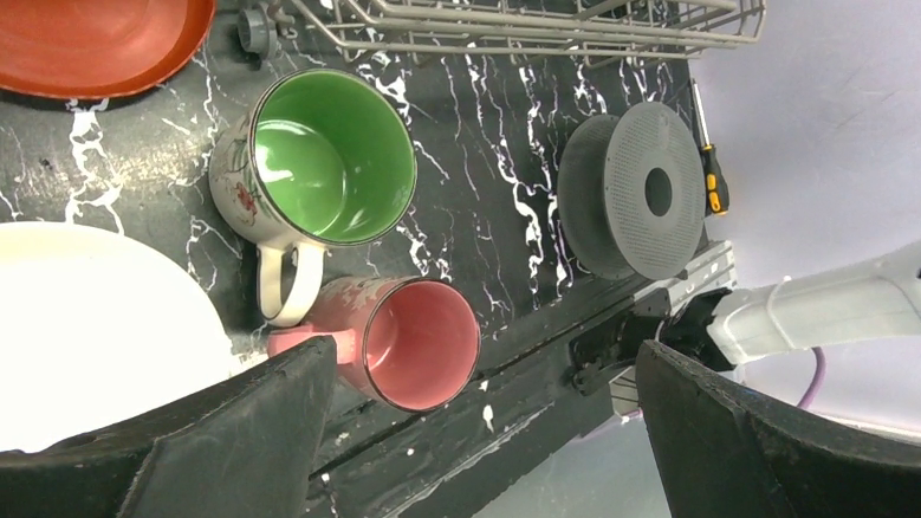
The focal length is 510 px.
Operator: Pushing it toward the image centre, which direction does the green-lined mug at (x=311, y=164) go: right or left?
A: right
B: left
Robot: A: right
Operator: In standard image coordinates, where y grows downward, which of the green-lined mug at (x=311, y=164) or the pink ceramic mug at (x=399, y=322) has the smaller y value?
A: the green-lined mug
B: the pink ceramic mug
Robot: A: the green-lined mug
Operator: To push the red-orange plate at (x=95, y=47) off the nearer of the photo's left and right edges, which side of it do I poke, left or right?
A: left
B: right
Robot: B: right
